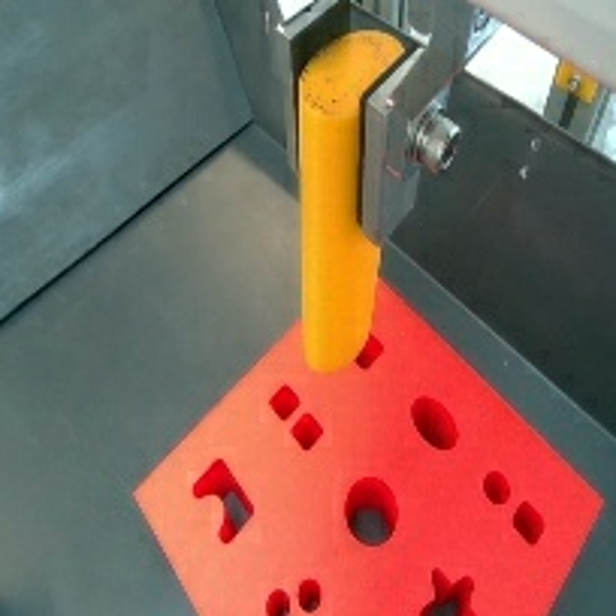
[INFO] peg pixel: <339, 243>
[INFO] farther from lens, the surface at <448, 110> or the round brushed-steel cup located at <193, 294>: Not in this picture
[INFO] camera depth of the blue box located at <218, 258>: Can't see any blue box
